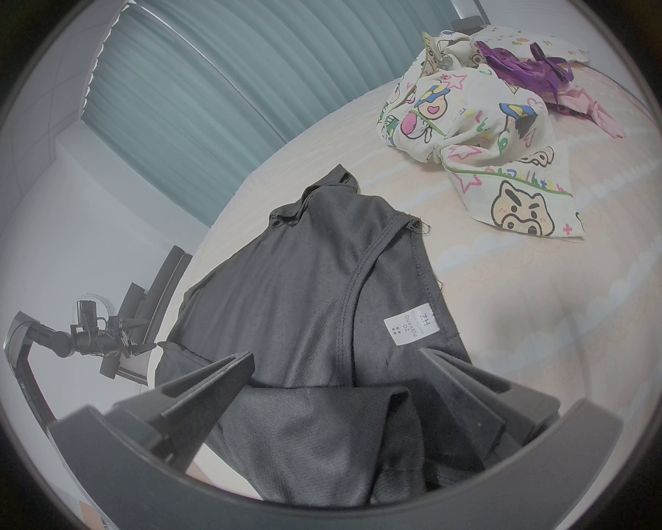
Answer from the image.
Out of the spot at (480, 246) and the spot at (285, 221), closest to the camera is the spot at (480, 246).
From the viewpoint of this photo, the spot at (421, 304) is 11 centimeters away.
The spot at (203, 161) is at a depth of 144 centimeters.
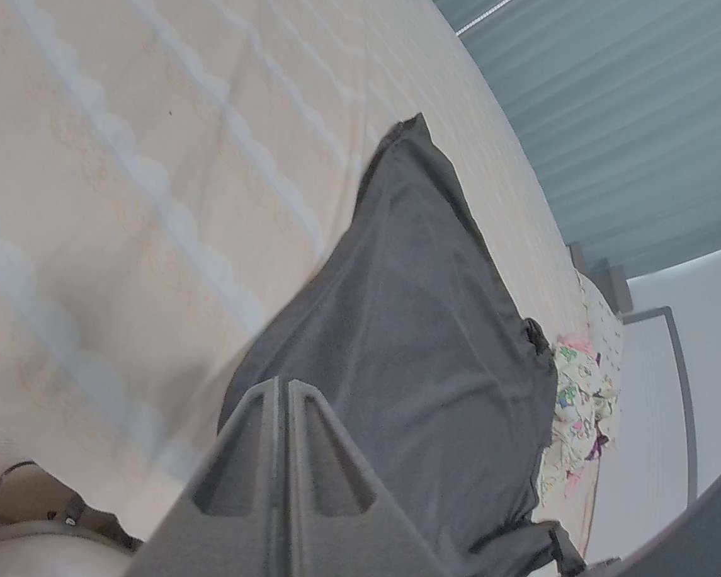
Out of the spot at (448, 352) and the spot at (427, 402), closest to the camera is the spot at (427, 402).
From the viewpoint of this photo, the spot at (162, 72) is 14 centimeters away.
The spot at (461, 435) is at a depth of 32 centimeters.
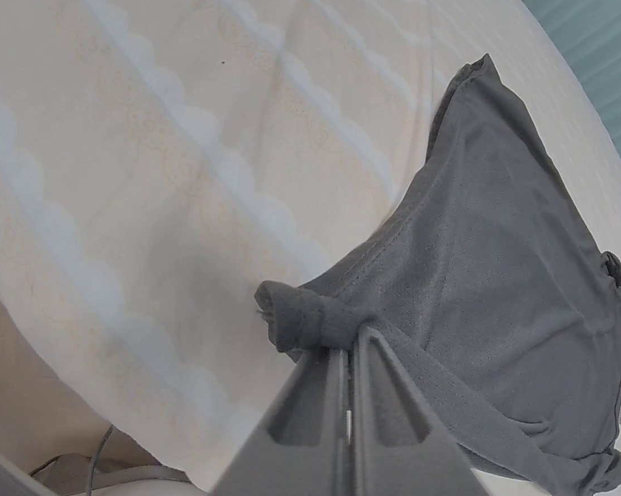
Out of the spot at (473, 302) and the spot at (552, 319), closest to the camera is the spot at (473, 302).
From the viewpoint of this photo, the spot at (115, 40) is 11 centimeters away.
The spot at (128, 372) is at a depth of 11 centimeters.
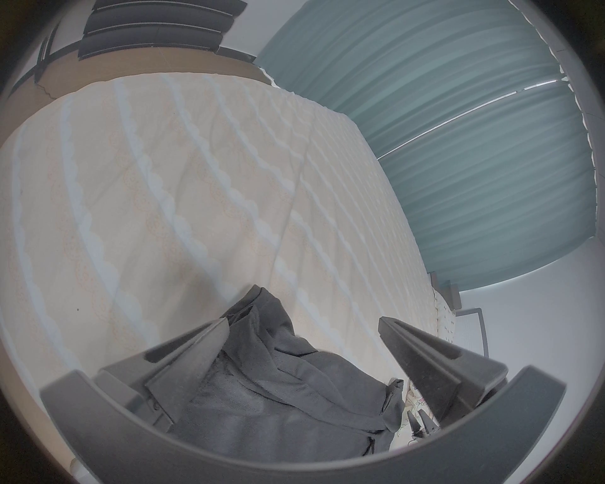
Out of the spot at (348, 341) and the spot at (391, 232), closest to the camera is the spot at (348, 341).
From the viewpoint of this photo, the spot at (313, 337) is 20 centimeters away.
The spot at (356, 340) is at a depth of 26 centimeters.
